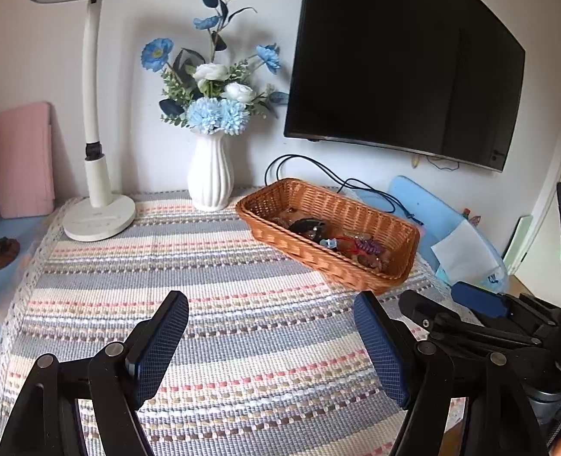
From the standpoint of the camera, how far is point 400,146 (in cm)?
57.6

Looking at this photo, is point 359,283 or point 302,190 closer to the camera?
point 359,283

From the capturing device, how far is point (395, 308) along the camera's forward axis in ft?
1.185

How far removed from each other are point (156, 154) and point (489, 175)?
132.6 centimetres

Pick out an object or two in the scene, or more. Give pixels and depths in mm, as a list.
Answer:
- striped tablecloth [201,273]: 378 mm
- dark screen [400,57]: 449 mm
- white desk lamp [99,204]: 445 mm

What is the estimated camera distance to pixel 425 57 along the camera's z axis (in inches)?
18.18

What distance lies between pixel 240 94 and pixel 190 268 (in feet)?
0.972

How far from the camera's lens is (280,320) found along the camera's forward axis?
328mm

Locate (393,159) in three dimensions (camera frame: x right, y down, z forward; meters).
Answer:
(0.336, -0.202, 0.724)

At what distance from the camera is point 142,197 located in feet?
1.728

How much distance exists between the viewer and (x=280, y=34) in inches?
17.85

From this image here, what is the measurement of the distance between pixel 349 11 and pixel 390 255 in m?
0.473

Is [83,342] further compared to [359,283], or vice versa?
[359,283]

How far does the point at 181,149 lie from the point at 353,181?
462 mm

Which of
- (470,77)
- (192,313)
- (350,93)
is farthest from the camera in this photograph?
(470,77)

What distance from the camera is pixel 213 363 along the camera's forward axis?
0.260 m

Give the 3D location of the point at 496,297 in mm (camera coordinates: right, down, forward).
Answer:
(167, 55, 150)

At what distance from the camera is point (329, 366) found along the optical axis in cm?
27.4
